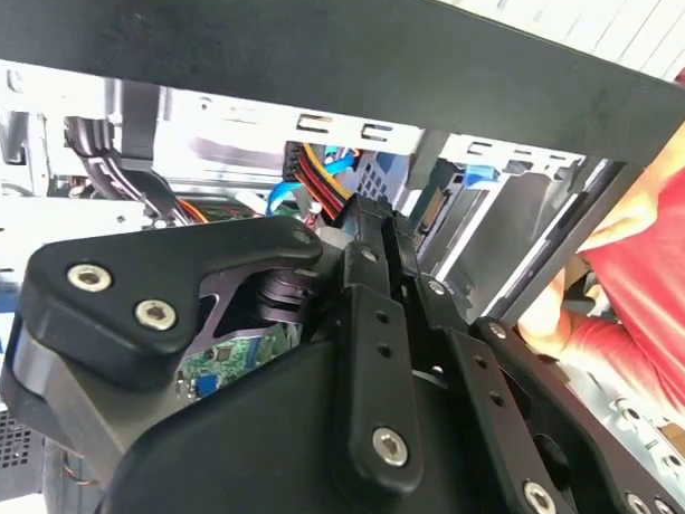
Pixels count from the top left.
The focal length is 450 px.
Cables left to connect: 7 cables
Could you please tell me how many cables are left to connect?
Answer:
7 cables
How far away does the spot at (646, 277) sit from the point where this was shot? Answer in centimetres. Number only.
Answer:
68.8
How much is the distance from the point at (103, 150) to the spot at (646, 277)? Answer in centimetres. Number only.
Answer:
78.0
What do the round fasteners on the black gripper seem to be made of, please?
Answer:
Silvery metal
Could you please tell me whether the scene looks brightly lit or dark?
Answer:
Brightly lit
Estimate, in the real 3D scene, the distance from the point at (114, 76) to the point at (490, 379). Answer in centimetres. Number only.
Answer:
10.6
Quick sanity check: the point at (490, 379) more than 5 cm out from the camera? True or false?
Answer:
true
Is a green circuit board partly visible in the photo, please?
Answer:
Yes, it is
